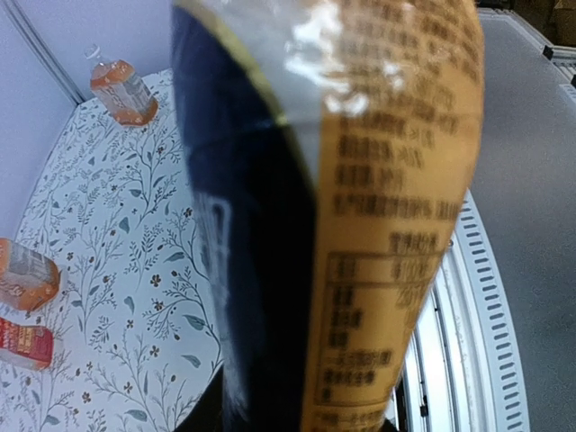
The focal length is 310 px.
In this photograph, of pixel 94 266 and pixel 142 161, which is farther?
pixel 142 161

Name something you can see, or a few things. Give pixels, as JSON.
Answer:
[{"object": "bottle", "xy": [360, 207]}]

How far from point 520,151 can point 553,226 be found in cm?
12.5

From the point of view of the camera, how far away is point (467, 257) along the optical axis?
30.1cm

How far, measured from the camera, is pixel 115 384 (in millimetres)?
303

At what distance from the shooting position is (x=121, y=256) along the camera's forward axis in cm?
40.2

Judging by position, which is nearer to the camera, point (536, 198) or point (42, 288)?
point (536, 198)

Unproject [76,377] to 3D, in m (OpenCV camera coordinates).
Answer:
(-0.289, 0.228, 0.313)

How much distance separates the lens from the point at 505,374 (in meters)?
0.226

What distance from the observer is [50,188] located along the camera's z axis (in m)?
0.539

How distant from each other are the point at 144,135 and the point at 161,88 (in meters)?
0.159

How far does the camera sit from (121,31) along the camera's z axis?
61.8 cm

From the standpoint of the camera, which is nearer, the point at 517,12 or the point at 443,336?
the point at 443,336

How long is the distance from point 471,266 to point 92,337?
0.487 metres

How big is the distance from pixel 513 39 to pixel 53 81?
1214mm

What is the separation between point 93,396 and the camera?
0.974 ft

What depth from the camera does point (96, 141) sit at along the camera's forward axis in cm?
57.9

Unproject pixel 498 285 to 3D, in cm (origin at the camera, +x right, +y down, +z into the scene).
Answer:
(23.4, 8.1, 27.6)
